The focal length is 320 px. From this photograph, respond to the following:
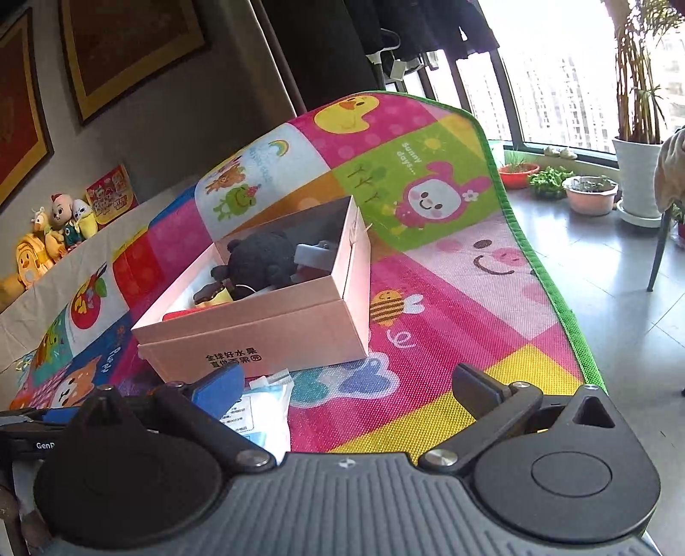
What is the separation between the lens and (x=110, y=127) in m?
0.97

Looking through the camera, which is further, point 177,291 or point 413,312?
point 177,291

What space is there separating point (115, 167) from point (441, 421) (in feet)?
4.88

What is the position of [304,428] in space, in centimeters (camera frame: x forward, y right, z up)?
(18.3, -2.6, -8.6)

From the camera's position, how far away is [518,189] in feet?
6.21

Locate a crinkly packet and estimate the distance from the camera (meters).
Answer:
(260, 410), 0.154 meters

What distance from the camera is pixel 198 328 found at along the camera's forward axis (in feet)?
0.74

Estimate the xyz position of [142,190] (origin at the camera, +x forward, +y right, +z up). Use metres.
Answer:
(1.099, -0.855, 0.413)

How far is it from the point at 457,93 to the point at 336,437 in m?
3.35

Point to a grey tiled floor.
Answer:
[608,274]

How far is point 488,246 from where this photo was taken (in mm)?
310

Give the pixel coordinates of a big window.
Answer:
[552, 72]

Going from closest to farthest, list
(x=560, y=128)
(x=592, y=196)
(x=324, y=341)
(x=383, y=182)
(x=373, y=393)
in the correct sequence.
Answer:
(x=373, y=393), (x=324, y=341), (x=383, y=182), (x=592, y=196), (x=560, y=128)

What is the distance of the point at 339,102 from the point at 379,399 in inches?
20.30

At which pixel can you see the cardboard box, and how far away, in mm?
(273,328), 220 mm

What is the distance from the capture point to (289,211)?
1.422 ft

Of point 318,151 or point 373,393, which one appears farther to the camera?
point 318,151

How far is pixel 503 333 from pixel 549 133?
2514 mm

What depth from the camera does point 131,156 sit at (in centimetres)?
104.3

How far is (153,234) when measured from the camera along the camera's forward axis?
1.449 ft

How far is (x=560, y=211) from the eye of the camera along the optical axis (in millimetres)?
1455
